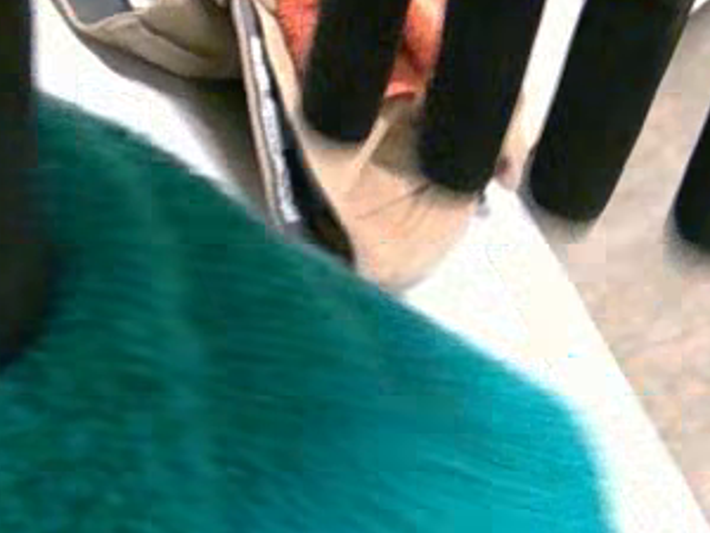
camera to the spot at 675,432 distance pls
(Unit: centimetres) 70.0 cm.
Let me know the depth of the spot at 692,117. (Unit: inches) 32.1 in.
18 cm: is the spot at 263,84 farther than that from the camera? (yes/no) Yes.
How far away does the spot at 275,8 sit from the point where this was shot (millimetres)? 417 mm.
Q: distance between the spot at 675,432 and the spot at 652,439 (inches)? 0.9 in.
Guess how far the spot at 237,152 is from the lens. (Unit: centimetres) 39.8 cm.
